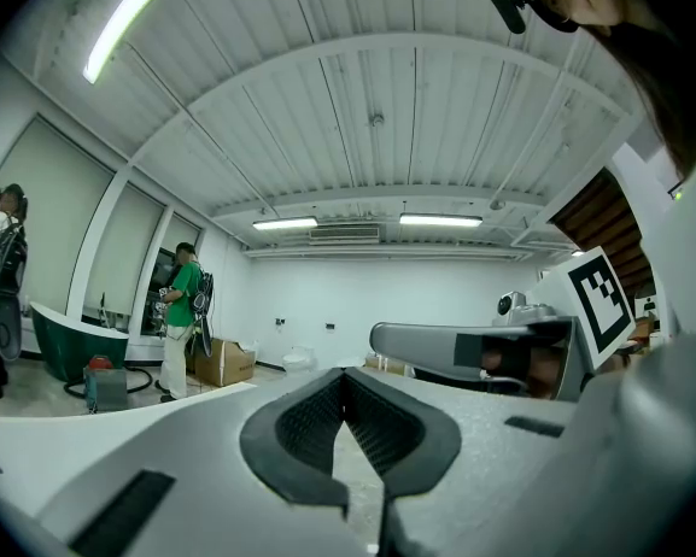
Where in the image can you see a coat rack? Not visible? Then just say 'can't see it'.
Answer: can't see it
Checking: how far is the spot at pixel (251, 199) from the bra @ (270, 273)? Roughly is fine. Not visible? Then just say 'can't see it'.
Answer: can't see it
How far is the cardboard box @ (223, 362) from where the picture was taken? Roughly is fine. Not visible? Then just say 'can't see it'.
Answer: 2.1 metres.
